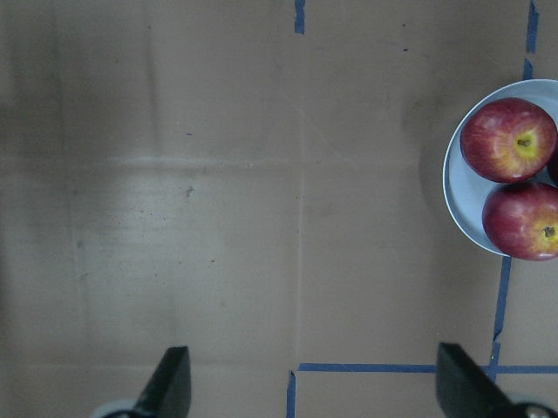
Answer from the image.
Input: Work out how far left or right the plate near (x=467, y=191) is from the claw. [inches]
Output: 7.3 in to the right
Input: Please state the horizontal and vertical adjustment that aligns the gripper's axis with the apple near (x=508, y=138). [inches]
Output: 7.4 in to the right and 4.0 in up
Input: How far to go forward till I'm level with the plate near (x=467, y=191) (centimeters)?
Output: 27.2 cm
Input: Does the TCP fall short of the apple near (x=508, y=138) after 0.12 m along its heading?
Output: yes
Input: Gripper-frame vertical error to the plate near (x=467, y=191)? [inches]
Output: 2.1 in up
